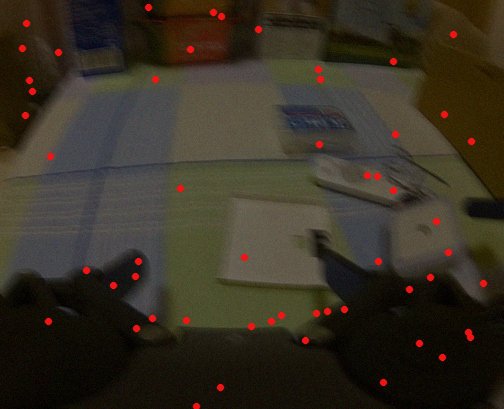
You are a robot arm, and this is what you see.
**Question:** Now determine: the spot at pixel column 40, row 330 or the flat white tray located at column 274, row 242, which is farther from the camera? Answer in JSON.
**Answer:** {"estimate": "flat white tray located at column 274, row 242"}

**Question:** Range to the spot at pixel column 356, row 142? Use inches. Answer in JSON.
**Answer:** {"estimate_in": 12.5}

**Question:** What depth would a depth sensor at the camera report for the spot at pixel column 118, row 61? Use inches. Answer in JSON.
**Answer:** {"estimate_in": 14.5}

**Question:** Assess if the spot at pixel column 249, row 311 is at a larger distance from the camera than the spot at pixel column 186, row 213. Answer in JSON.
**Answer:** {"estimate": false}

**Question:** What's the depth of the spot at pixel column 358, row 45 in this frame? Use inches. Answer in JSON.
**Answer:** {"estimate_in": 18.1}

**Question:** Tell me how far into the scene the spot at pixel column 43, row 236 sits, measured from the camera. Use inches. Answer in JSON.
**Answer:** {"estimate_in": 7.5}

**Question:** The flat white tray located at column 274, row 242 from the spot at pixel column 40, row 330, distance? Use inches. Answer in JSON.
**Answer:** {"estimate_in": 7.1}

